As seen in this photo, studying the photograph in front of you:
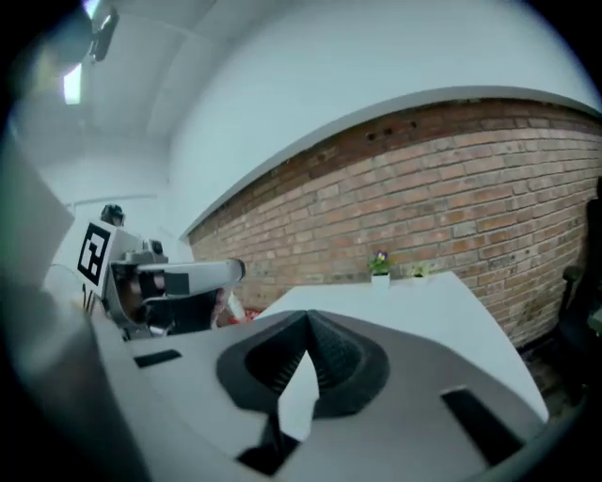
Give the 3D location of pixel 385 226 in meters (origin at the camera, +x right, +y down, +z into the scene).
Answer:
(0.331, -0.052, 0.548)

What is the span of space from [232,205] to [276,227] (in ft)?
1.521

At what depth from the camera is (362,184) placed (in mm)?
562

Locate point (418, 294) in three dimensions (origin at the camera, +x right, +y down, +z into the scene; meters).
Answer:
(0.390, 0.193, 0.400)

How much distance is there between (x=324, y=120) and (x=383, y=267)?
620mm

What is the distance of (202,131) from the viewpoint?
0.889 metres

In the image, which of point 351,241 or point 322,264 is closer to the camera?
point 351,241

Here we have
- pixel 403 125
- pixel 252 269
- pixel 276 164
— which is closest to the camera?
pixel 403 125

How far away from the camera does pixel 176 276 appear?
9.2 cm

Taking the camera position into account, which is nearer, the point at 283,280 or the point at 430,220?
the point at 430,220

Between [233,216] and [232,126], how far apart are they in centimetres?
63.5

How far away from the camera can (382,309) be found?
406 millimetres

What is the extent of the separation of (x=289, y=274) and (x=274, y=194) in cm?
48.5

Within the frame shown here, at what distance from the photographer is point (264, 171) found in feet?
2.402

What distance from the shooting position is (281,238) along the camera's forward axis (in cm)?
82.3

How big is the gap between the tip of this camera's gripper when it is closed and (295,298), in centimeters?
61.5

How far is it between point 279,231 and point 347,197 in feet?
1.394

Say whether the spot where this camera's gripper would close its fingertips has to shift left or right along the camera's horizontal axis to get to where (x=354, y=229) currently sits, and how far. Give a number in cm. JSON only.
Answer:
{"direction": "right", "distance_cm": 22.3}

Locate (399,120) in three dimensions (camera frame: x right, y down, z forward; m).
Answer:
(0.390, -0.496, 0.424)

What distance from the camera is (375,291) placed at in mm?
525

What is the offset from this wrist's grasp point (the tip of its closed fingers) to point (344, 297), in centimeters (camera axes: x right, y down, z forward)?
(16.8, 19.3, 44.8)

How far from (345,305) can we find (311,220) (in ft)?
1.383

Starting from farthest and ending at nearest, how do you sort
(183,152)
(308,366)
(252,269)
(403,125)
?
(183,152)
(252,269)
(403,125)
(308,366)

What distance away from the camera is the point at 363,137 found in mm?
517

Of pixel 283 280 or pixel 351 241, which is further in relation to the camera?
pixel 283 280

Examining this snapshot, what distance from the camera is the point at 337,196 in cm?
62.6

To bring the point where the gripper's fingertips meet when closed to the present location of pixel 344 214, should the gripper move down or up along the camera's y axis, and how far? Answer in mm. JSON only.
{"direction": "up", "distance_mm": 164}
